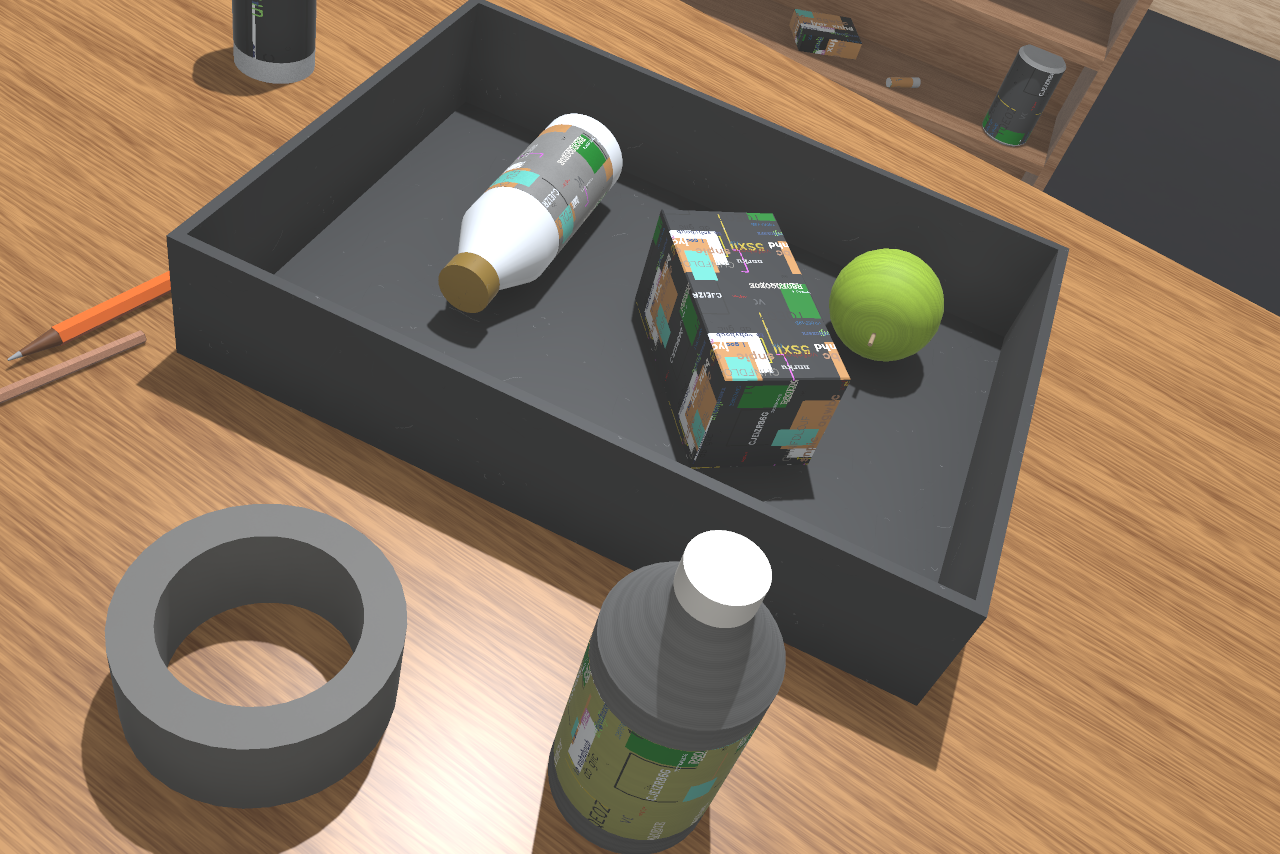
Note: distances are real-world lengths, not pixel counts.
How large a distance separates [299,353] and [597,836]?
0.849ft

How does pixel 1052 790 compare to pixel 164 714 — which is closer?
pixel 164 714

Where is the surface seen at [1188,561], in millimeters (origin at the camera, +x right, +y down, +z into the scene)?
(304, 75, 646)

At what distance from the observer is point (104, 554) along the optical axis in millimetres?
499

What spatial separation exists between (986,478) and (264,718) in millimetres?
363

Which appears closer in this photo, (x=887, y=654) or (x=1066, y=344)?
(x=887, y=654)

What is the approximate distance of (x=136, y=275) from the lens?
2.012ft

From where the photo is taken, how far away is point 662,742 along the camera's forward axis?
0.396m

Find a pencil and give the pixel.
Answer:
[98, 315]

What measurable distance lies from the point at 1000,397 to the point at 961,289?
0.103 metres

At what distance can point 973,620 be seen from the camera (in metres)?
0.491

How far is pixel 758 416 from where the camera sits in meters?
0.584

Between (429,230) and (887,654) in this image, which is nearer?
(887,654)

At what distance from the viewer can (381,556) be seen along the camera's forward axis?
0.473 metres

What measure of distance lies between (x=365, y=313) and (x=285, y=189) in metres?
0.076

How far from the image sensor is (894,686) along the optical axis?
0.538 meters

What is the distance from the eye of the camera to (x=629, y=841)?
1.486 feet

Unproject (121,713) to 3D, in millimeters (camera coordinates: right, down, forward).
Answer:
(-193, 106, 432)
